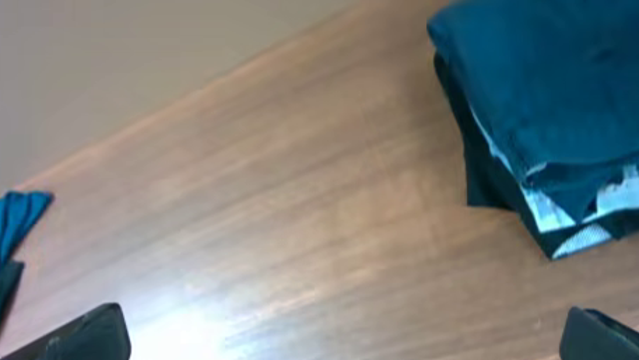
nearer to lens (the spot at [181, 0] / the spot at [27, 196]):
the spot at [181, 0]
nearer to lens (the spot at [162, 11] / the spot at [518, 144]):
the spot at [518, 144]
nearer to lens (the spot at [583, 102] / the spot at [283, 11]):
the spot at [583, 102]
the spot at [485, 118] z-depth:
37.0 cm
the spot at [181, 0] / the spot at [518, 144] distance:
46.6 cm
